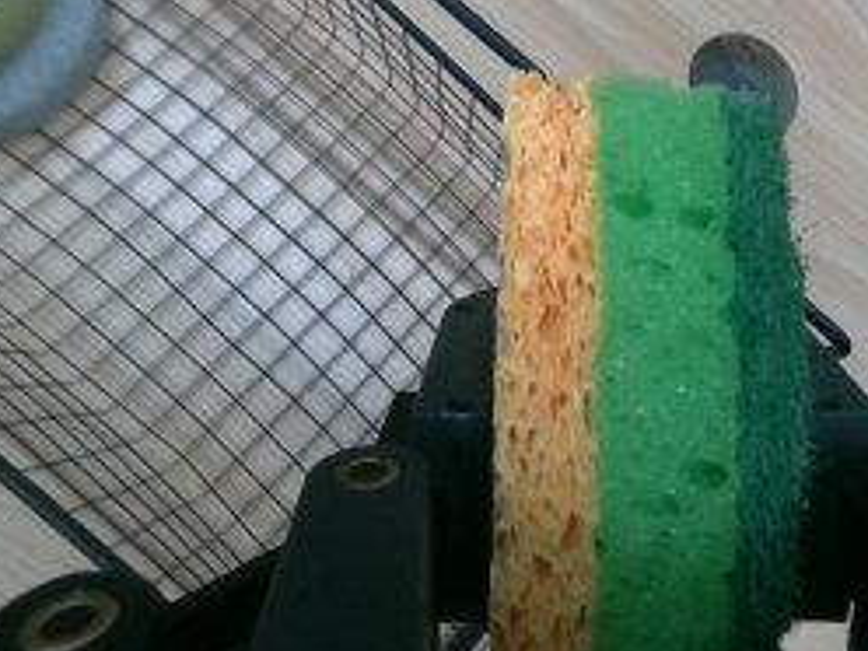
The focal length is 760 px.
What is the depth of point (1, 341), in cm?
23.6
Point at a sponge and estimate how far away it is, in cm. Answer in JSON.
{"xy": [649, 372], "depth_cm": 6.6}
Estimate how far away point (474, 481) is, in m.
0.077
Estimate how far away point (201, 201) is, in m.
0.259
